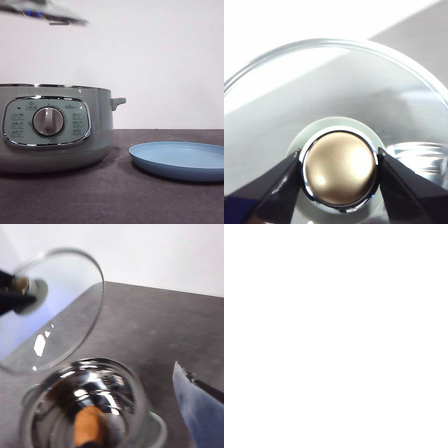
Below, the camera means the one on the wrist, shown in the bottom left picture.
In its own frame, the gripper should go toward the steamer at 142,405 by 9.0cm right and 19.5cm down.
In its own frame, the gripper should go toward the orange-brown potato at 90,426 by 0.9cm right and 27.4cm down.
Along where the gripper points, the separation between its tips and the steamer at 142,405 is 22.5cm.
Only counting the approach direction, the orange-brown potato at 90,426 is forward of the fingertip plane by 26.4cm.
